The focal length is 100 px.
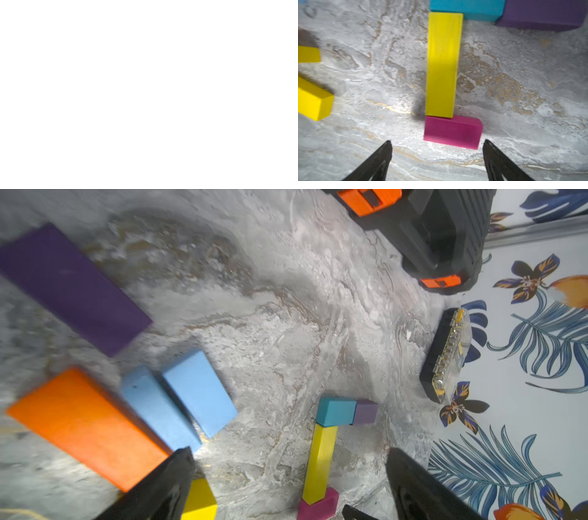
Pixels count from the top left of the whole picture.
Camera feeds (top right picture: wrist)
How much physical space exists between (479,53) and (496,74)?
0.03 metres

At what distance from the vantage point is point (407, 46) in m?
0.11

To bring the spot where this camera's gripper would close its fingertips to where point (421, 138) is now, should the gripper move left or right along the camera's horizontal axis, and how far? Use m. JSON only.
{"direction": "left", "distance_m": 0.024}

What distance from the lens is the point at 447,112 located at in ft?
0.35

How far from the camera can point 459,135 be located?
109mm

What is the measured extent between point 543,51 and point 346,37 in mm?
206

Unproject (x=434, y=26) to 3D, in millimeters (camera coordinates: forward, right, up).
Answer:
(90, -4, 51)

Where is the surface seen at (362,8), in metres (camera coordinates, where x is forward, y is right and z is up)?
(0.104, -0.078, 0.077)

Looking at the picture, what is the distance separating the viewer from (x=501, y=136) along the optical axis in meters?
0.12

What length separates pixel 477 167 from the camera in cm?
13.3

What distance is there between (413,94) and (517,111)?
0.12 m

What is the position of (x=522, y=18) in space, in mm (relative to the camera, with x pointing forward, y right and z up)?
(82, 68, 53)

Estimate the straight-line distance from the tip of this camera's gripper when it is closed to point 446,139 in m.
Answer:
0.02

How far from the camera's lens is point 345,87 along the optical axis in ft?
0.41

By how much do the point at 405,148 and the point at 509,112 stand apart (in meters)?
0.14

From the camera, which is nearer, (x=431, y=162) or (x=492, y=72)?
(x=492, y=72)

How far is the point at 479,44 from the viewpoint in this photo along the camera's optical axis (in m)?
0.10

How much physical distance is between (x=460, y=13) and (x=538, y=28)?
7.3 centimetres

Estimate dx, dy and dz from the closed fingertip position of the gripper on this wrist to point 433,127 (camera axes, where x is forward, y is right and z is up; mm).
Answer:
(14, -7, 12)

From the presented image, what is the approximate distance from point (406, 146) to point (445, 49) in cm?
12.4

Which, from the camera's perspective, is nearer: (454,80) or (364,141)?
(454,80)

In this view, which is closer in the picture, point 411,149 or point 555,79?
point 555,79

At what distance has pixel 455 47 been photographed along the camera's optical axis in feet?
0.30

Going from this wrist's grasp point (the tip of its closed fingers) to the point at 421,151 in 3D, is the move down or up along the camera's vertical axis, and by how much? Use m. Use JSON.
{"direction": "down", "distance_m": 0.027}

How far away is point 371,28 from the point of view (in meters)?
0.11
